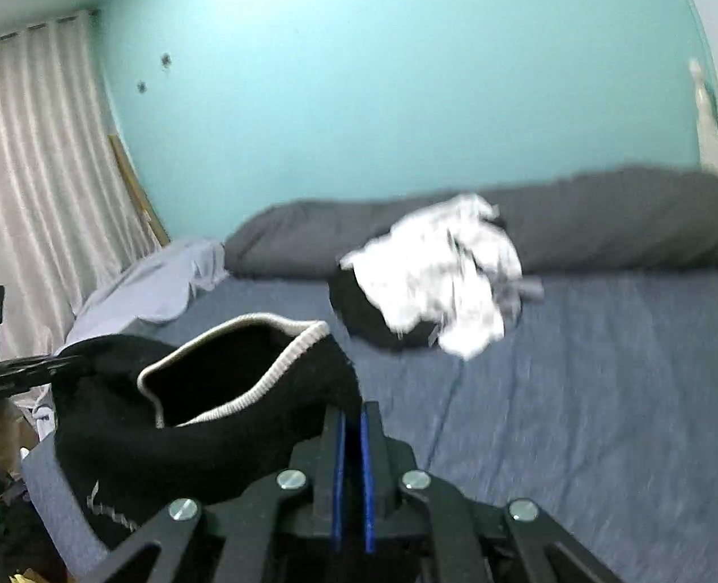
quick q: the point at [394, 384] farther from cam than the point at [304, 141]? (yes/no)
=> no
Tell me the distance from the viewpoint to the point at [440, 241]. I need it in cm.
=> approx. 80.8 cm
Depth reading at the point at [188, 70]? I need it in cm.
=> approx. 125.7 cm
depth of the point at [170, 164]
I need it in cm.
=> approx. 158.8 cm
